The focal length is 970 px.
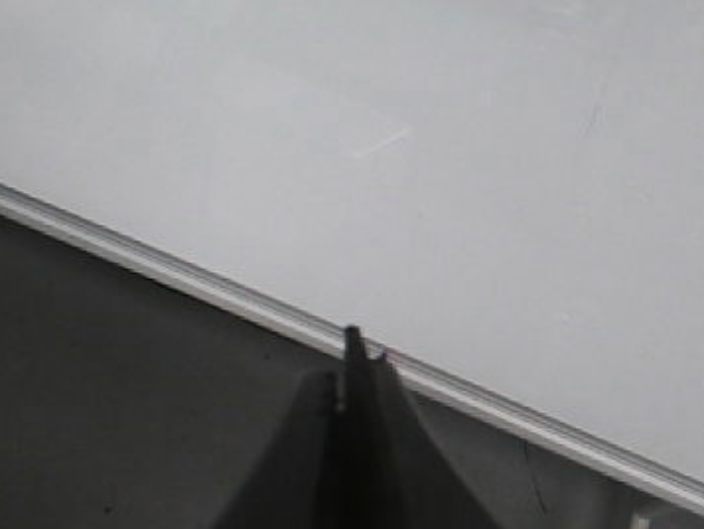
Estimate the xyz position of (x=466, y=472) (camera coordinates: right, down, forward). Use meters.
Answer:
(0.132, 0.239, 1.156)

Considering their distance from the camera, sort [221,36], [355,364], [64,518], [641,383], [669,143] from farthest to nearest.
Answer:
[64,518] → [641,383] → [221,36] → [669,143] → [355,364]

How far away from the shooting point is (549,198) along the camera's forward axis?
1.311 feet

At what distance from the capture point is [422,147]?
40.4 centimetres

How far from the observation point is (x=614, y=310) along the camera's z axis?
0.420 metres

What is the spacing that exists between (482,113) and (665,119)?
69mm

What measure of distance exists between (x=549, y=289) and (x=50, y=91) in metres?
0.241

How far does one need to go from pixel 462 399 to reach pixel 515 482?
72.5 centimetres

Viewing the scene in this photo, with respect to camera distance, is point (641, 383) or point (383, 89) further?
point (641, 383)

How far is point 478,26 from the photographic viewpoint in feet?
1.204

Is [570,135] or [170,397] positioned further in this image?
[170,397]

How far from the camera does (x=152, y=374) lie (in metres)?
1.157

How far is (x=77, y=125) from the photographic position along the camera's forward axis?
446 millimetres

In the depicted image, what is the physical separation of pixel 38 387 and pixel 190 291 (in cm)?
73.1

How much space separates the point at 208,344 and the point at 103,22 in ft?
2.590

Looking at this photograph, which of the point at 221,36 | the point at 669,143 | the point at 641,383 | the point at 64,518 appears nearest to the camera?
the point at 669,143

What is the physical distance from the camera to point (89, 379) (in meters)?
1.149

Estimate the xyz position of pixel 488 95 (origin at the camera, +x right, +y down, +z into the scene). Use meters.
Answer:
(0.054, -0.067, 0.382)

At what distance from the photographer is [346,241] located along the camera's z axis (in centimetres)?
44.2

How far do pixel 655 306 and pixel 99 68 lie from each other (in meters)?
0.262

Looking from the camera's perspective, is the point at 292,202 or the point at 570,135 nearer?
the point at 570,135

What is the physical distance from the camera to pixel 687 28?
1.133ft

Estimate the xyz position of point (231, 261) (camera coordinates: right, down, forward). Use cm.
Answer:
(-5.8, -0.1, 46.6)
